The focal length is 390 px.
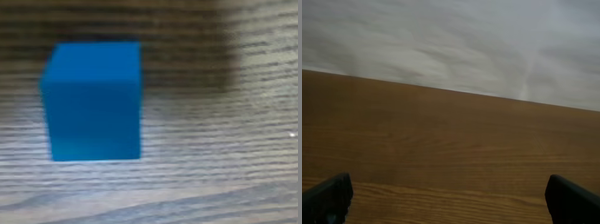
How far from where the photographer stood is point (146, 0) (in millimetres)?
113

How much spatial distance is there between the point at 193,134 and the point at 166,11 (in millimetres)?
46

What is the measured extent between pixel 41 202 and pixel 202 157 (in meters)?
0.063

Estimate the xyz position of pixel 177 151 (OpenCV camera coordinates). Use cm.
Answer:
(1.0, 1.4, 14.1)

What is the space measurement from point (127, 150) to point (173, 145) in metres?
0.036

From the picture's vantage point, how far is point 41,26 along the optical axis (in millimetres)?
114

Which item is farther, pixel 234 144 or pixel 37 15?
pixel 234 144

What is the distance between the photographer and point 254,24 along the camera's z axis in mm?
119

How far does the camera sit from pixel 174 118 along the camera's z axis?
0.134m

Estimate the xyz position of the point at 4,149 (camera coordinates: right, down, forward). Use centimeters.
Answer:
(-5.2, 1.3, 13.6)

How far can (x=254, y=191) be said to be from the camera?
15.2cm

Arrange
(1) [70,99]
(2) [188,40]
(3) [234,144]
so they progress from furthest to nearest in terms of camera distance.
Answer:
(3) [234,144] > (2) [188,40] > (1) [70,99]

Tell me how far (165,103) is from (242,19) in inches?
1.43

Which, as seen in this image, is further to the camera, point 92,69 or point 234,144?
point 234,144

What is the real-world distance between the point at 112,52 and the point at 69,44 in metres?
0.016

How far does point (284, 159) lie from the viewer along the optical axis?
145mm

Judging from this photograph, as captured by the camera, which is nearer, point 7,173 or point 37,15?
point 37,15

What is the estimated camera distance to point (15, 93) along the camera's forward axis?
12.5 centimetres

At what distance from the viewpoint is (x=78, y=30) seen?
11.6 cm

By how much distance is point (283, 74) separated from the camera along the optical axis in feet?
0.420

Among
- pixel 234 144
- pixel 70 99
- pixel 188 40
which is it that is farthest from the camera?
pixel 234 144

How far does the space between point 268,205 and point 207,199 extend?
0.96 inches

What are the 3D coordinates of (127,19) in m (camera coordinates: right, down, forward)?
(-0.007, -0.028, 0.115)
